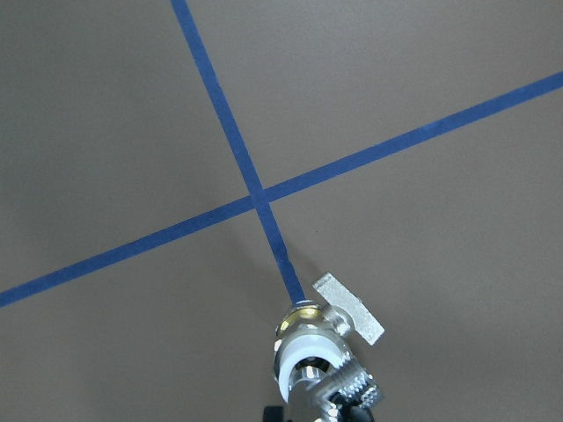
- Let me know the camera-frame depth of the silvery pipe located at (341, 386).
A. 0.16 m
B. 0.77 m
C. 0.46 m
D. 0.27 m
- A
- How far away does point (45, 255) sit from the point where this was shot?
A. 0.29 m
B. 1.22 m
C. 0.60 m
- A
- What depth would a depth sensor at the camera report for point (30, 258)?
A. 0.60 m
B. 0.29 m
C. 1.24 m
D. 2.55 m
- B
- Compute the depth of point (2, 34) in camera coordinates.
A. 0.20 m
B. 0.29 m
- B
